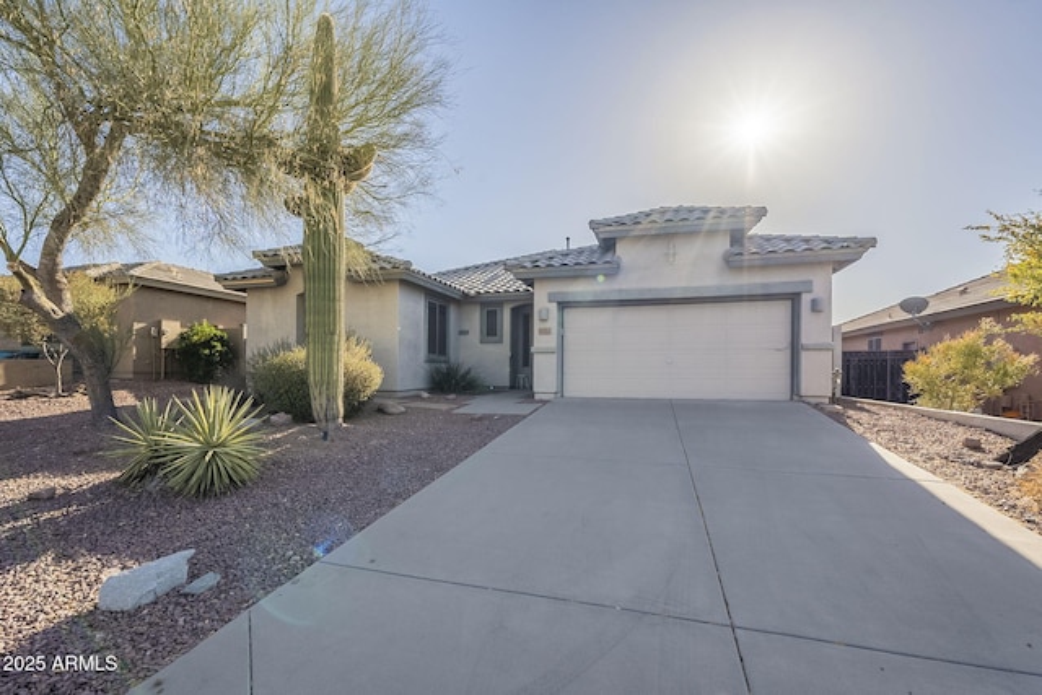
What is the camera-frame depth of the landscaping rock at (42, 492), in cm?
462.5
